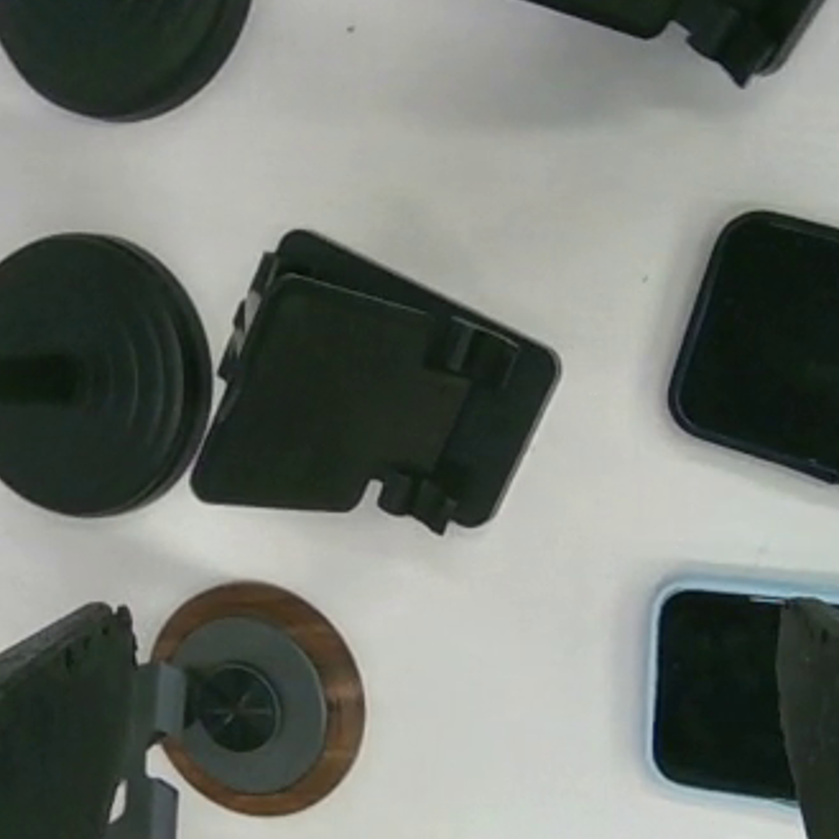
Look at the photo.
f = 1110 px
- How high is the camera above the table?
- 0.376 m
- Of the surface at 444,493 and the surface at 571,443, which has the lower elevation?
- the surface at 571,443
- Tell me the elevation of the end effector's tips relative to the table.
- 0.238 m
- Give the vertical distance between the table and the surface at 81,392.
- 0.016 m
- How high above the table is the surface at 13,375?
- 0.049 m
